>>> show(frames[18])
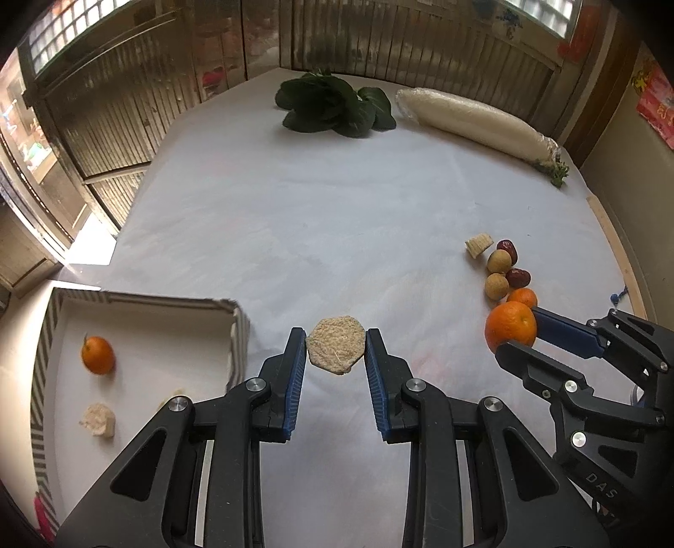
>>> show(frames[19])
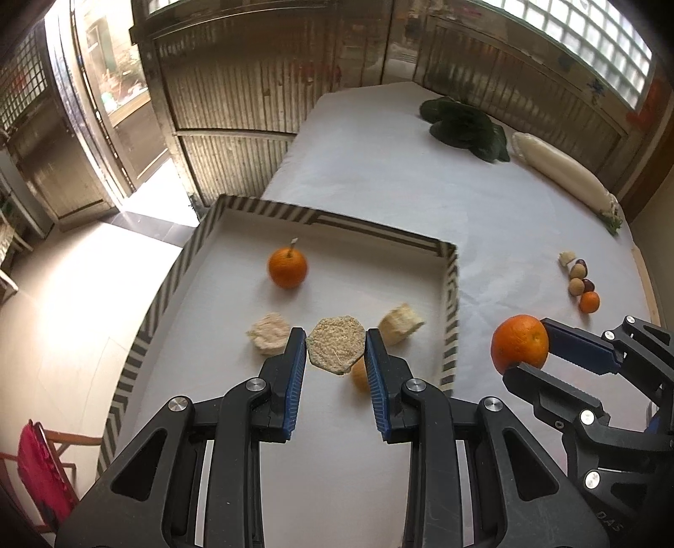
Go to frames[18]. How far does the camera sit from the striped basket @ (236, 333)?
About 5.8 inches.
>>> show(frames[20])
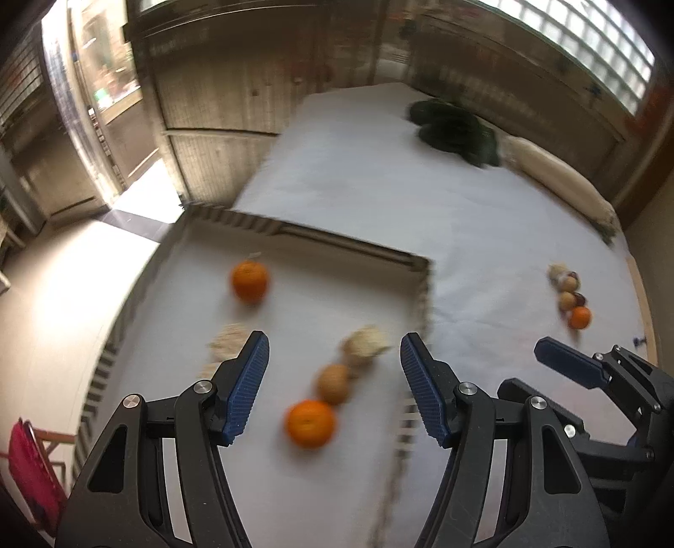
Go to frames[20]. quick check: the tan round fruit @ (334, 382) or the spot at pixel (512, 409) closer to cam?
The spot at pixel (512, 409) is closer to the camera.
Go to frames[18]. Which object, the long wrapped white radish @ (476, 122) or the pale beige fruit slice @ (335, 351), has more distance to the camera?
The long wrapped white radish, by depth.
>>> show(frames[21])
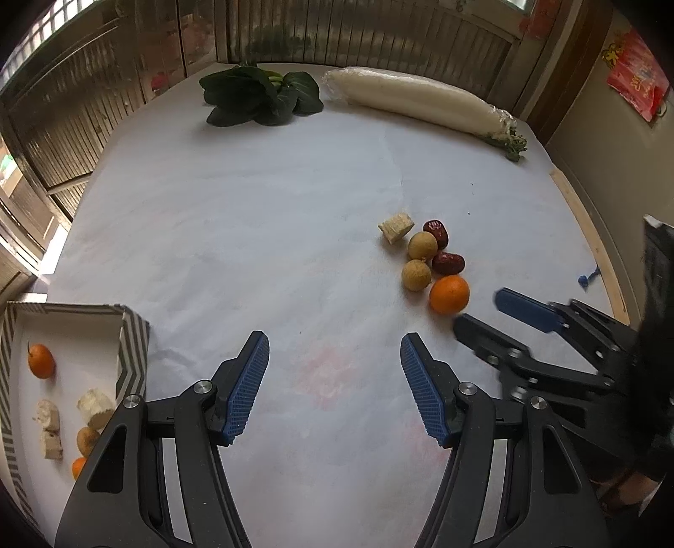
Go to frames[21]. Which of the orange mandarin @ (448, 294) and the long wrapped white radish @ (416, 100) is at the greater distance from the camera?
I'd go with the long wrapped white radish.
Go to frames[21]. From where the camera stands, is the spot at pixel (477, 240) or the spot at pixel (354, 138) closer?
Should be the spot at pixel (477, 240).
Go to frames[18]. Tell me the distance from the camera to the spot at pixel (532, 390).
Roughly 3.5 inches.
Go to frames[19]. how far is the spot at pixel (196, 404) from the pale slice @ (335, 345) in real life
Roughly 2.6 inches.
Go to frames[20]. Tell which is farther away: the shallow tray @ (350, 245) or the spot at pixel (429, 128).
The spot at pixel (429, 128), by depth.
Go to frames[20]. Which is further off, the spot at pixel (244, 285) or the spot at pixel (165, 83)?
The spot at pixel (165, 83), it's more distant.
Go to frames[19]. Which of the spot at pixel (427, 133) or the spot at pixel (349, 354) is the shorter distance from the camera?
The spot at pixel (349, 354).
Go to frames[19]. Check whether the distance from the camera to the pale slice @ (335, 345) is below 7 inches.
Yes
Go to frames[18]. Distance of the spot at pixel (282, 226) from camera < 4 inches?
No
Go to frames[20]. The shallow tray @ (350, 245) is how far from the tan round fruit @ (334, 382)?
That's roughly 4.2 inches.
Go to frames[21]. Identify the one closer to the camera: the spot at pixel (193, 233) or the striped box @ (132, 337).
I'd say the striped box @ (132, 337).
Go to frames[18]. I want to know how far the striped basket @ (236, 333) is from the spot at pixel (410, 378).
Looks like 4.3 inches.
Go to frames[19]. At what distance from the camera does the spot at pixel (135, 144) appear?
Estimated at 48.0 inches.
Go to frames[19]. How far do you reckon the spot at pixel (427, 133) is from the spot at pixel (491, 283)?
Roughly 11.3 inches.
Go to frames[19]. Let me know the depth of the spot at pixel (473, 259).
I'd estimate 9.6 inches.
